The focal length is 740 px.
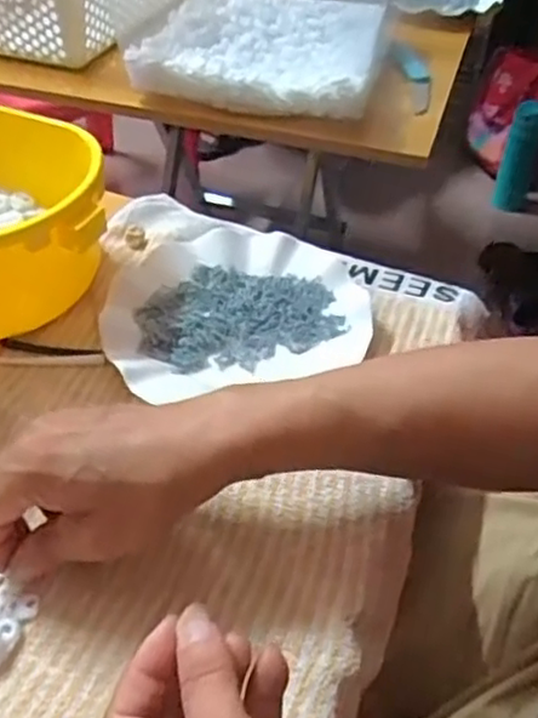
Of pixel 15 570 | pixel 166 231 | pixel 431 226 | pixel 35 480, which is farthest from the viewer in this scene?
pixel 431 226

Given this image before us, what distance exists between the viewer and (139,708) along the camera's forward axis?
12.05 inches

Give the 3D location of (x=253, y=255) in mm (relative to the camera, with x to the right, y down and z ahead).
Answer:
(-13, -82, 576)

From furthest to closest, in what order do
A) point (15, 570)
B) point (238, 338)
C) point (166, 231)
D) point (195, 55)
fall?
point (195, 55) > point (166, 231) > point (238, 338) > point (15, 570)

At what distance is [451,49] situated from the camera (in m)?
0.973

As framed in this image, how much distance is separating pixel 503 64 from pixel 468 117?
0.432 ft

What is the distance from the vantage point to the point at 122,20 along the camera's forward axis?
0.874m

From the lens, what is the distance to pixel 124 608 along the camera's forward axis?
389 mm

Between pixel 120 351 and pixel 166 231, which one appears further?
pixel 166 231

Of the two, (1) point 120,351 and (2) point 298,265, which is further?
(2) point 298,265

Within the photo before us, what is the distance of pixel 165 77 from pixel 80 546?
0.557m

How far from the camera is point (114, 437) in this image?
35.6 cm

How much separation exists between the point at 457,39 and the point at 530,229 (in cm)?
74.3

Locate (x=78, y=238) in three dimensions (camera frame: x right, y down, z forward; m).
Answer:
(-0.125, -0.079, 0.475)

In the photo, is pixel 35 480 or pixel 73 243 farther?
pixel 73 243

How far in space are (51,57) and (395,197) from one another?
91.3 cm

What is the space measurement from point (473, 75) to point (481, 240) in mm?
359

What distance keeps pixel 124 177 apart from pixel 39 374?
4.351 feet

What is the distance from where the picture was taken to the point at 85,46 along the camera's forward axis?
0.851 m

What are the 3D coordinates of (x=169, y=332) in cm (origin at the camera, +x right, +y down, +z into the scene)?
(-7.0, -1.9, 51.6)

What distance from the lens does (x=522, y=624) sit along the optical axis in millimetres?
458

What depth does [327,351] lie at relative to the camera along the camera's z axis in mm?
520

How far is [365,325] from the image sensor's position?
20.68 inches
